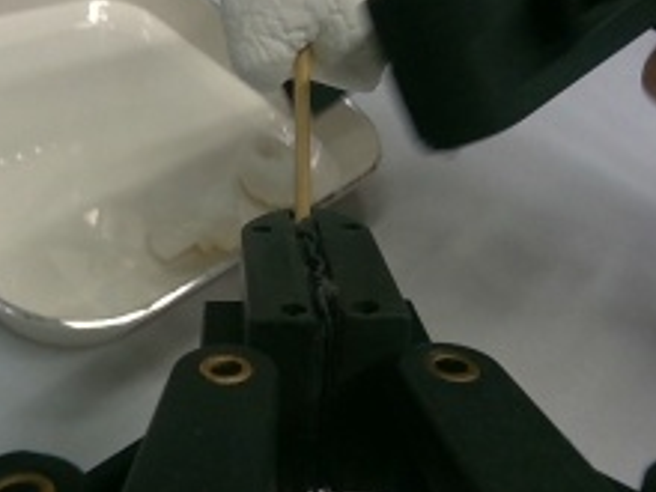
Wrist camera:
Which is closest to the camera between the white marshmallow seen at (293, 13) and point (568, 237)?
white marshmallow seen at (293, 13)
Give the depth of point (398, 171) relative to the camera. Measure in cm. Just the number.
25.5
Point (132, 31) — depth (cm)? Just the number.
25.4
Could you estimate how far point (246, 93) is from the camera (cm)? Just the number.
25.0
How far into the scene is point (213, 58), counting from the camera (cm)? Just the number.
25.6
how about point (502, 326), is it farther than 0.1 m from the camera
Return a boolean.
True
